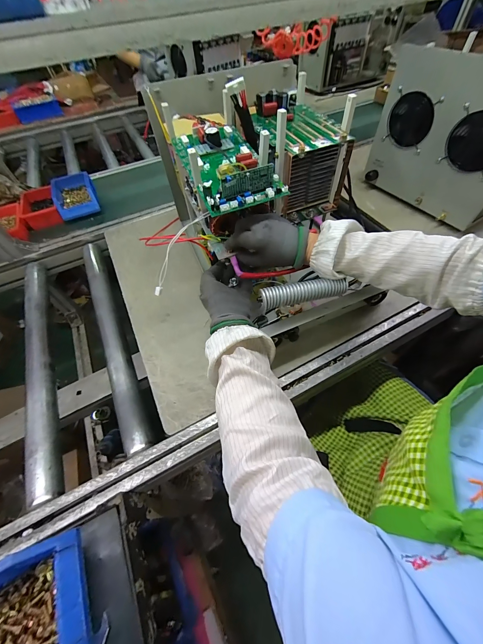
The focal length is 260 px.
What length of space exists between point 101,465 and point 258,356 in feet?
1.803

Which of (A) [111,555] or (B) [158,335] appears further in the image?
(B) [158,335]

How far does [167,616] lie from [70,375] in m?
1.013

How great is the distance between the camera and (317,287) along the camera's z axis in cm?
39.3

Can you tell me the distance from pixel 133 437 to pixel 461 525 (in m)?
0.420

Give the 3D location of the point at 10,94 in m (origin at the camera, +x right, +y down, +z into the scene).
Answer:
(-1.152, -1.143, 1.240)

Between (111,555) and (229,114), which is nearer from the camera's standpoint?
(111,555)

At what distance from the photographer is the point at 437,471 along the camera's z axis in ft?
0.678

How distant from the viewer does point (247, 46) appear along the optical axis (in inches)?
40.44

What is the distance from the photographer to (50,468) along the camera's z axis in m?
0.431

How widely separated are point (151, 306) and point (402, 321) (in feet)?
1.688

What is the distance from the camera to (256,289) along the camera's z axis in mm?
524

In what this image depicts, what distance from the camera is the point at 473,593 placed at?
0.128m

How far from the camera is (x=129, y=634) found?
312 millimetres

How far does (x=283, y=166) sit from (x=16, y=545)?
0.675 metres

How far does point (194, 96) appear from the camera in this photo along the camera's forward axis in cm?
49.0

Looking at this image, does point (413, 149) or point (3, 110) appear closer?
point (413, 149)

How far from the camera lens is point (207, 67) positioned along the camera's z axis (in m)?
1.023

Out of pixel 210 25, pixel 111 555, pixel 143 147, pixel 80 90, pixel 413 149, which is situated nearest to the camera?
pixel 111 555

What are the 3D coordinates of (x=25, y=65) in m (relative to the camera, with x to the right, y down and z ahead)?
(-0.415, -0.497, 0.474)

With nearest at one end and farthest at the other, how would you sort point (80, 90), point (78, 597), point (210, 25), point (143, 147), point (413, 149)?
point (78, 597)
point (210, 25)
point (413, 149)
point (143, 147)
point (80, 90)

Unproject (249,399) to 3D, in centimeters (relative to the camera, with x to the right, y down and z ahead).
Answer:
(1.0, 8.7, 30.7)

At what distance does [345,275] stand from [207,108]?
0.460 meters
